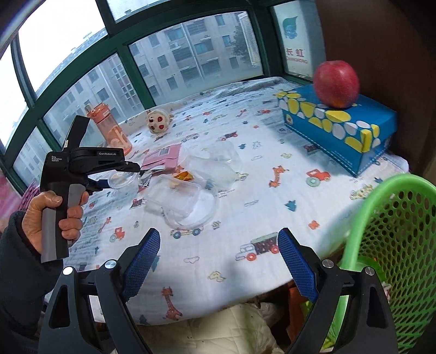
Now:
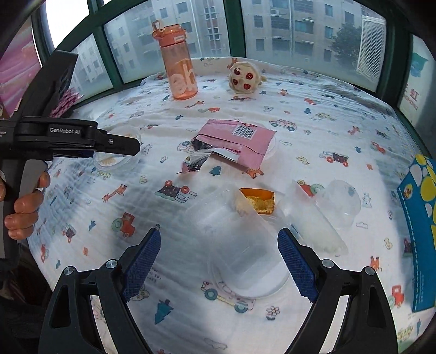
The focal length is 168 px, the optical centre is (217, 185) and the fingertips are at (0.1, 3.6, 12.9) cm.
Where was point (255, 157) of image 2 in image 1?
[173, 161]
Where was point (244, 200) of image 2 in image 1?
[174, 180]
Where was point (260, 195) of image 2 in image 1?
[181, 174]
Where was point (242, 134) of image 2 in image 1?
[163, 153]
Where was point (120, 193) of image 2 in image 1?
[108, 222]
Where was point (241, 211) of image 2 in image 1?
[174, 186]
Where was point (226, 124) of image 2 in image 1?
[153, 154]
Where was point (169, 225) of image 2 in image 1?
[143, 217]
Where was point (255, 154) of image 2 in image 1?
[173, 160]
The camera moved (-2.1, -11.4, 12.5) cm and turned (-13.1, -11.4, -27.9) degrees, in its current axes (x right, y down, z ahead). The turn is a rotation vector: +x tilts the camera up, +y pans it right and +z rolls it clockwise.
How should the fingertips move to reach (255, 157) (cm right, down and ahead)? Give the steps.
Same point in image 1: (173, 161)
Lens distortion: small
With the camera's turn undone = (173, 161) rotated by (13.1, 11.4, 27.9) degrees = (231, 111)
Shift in y = 111 − 157 = -46 px
Pixels from centre = 111 − 185 = -74 px
Depth = (focal length × move down − pixels from centre × move ahead) ÷ shift = (168 × (-11.4) − (-74) × 12.5) ÷ (-46) = (-1915.2 − (-925)) ÷ (-46) = -990.2 ÷ (-46) = 21.5 cm
Right of the camera ≈ 5.0 cm
Down from the camera ≈ -3.7 cm
From the fingertips = (right, down, depth) − fingertips = (5.0, -3.7, 21.5) − (0.1, 3.6, 12.9) = (4.9, -7.3, 8.6) cm
Between the fingers? no
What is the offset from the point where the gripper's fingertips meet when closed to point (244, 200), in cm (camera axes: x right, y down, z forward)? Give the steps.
Same point in image 1: (174, 180)
Lens distortion: small
With the camera's turn undone = (174, 180) rotated by (13.1, 11.4, 27.9) degrees = (223, 131)
Shift in y = 131 − 200 = -69 px
Pixels from centre = 131 − 185 = -54 px
Depth = (focal length × move down − pixels from centre × move ahead) ÷ shift = (168 × (-11.4) − (-54) × 12.5) ÷ (-69) = (-1915.2 − (-675)) ÷ (-69) = -1240.2 ÷ (-69) = 18.0 cm
Right of the camera = (x − centre x) × depth ÷ focal length = (244 − 217) × 18.0 ÷ 168 = 2.9 cm
Down from the camera = (y − centre y) × depth ÷ focal length = (200 − 185) × 18.0 ÷ 168 = 1.6 cm
From the fingertips = (right, down, depth) − fingertips = (2.9, 1.6, 18.0) − (0.1, 3.6, 12.9) = (2.8, -2.0, 5.1) cm
Between the fingers? no
